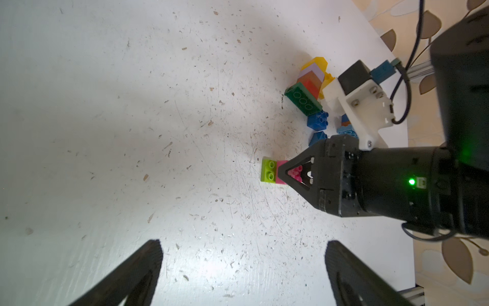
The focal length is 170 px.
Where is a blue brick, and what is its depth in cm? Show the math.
Pixel: (318, 119)
Opposite edges: (307, 119), (327, 121)
Span in the image = √((327 − 307)² + (121 − 119)²) = 20 px
Actual span ≈ 3.5 cm
Depth = focal length × actual span ÷ span in the image = 170 × 3.5 ÷ 20 = 29.8 cm
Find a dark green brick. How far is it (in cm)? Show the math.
Pixel: (298, 93)
Opposite edges: (290, 86), (316, 112)
Span in the image = √((316 − 290)² + (112 − 86)²) = 37 px
Actual span ≈ 6.7 cm
Depth = focal length × actual span ÷ span in the image = 170 × 6.7 ÷ 37 = 30.8 cm
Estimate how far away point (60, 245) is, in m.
0.139
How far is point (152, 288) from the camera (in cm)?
8.6
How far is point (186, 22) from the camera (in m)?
0.216
